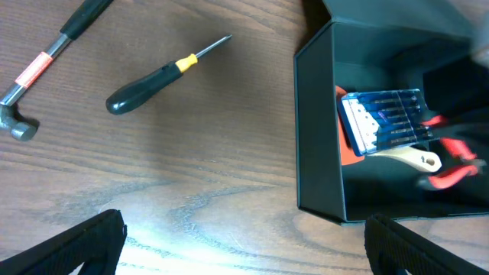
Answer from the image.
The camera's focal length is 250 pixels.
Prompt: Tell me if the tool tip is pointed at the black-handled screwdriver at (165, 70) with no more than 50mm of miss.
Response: No.

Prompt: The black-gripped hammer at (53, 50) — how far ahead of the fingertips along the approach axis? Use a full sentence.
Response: To be level with the black-gripped hammer at (53, 50), the gripper must still advance 6.8in.

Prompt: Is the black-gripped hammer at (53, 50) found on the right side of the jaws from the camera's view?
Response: No.

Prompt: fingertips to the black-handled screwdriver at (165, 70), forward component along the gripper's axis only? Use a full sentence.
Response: To be level with the black-handled screwdriver at (165, 70), the gripper must still advance 7.2in.

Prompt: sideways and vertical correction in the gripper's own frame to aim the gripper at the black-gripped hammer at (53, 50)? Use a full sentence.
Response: The in-plane displacement from the gripper axis to the black-gripped hammer at (53, 50) amounts to 7.1in left and 1.8in up.

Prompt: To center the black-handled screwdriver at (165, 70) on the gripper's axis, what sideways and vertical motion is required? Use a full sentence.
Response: The alignment correction needed for the black-handled screwdriver at (165, 70) in the gripper frame is 3.2in left and 0.9in up.

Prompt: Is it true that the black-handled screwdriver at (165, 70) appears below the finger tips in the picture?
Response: No.

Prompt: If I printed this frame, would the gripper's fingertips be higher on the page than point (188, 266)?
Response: Yes.

